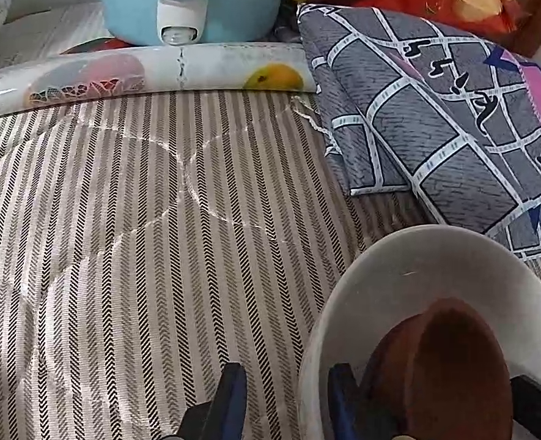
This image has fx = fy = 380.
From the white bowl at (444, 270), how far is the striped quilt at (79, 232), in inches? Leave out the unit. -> 6.5
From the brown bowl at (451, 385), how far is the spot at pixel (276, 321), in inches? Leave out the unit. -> 3.1
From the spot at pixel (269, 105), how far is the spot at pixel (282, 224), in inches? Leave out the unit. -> 3.7
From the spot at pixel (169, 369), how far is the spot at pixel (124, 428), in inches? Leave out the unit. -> 1.2
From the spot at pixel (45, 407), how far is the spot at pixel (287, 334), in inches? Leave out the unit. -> 4.3
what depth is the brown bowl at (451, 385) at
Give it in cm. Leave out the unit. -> 11.5
